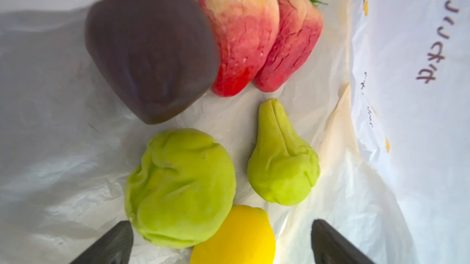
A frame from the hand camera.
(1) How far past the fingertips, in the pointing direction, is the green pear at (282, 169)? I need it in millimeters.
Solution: The gripper's remaining advance to be level with the green pear at (282, 169) is 55mm.
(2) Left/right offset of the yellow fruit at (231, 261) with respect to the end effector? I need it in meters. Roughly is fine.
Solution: The lateral offset of the yellow fruit at (231, 261) from the gripper fingertips is 0.01m right.
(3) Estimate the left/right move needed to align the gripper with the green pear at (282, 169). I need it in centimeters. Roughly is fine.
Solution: The side-to-side move that centers the gripper on the green pear at (282, 169) is 5cm right.
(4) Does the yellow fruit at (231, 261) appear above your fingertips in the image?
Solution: No.
